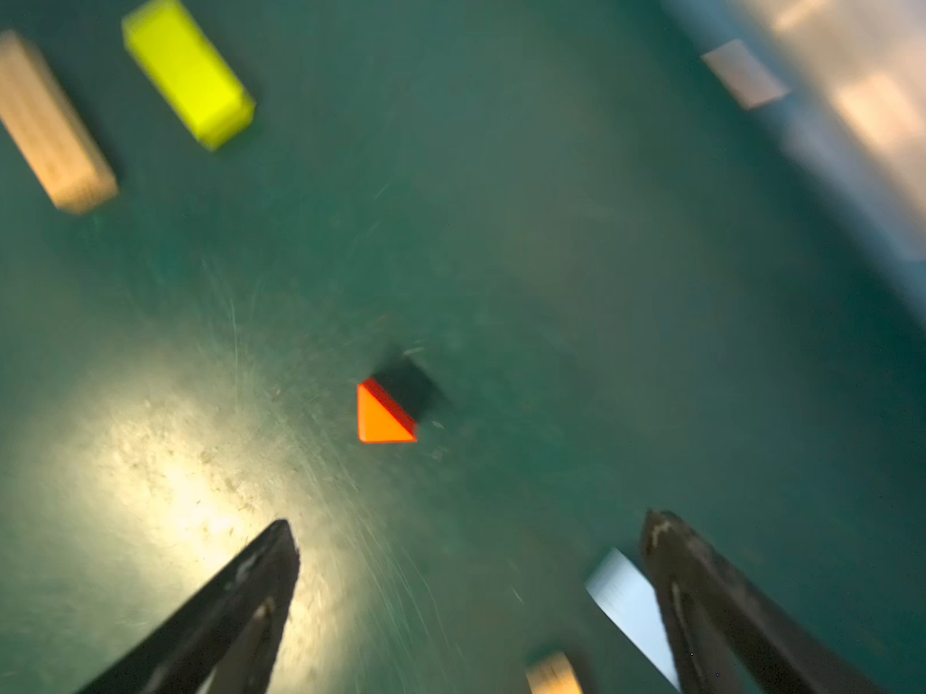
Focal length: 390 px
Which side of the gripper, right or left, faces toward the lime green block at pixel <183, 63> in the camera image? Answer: Left.
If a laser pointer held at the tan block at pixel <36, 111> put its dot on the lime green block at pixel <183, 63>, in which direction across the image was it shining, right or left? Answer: Right.
